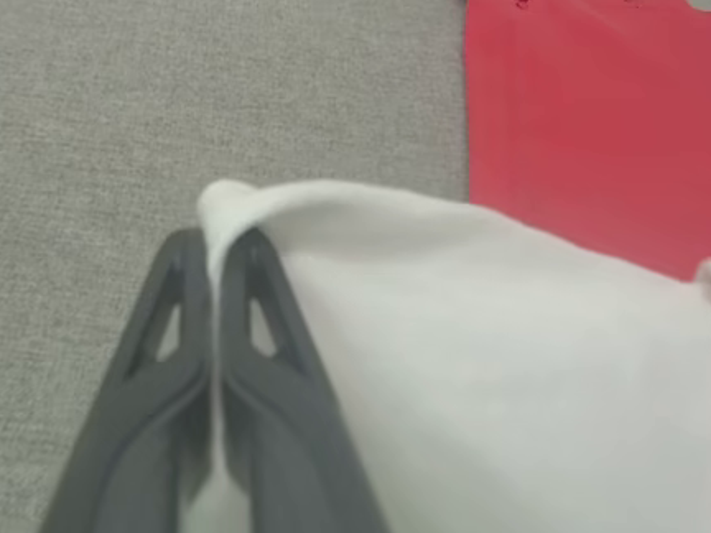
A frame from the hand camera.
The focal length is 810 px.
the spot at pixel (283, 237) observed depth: 10cm
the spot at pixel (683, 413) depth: 12cm
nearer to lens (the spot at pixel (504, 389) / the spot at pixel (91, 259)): the spot at pixel (504, 389)
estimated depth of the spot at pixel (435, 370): 11cm
